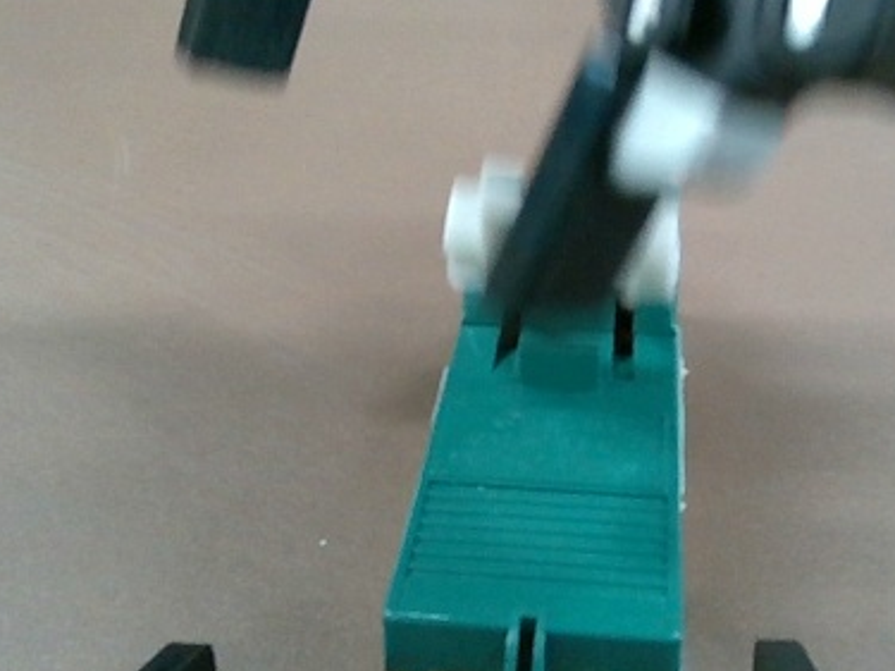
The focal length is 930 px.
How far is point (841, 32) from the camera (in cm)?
10.1
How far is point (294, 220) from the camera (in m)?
0.28
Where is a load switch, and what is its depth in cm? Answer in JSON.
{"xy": [540, 526], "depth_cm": 14.2}
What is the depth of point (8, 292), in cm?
24.3
